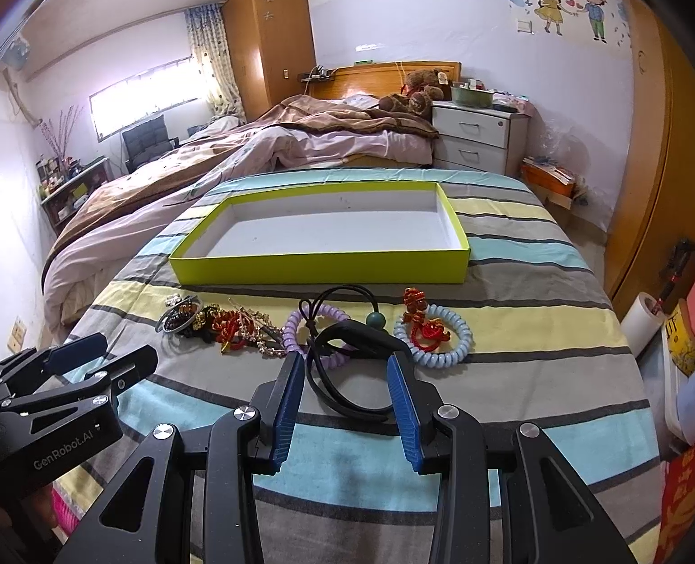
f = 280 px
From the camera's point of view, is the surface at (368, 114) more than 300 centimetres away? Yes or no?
No
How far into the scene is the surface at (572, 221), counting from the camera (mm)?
1150 millimetres
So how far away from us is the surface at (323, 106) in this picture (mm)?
1688 millimetres
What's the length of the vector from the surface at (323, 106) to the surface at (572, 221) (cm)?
176.7 centimetres
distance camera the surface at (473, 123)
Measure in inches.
39.6 inches
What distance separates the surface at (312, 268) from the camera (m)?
0.223 metres
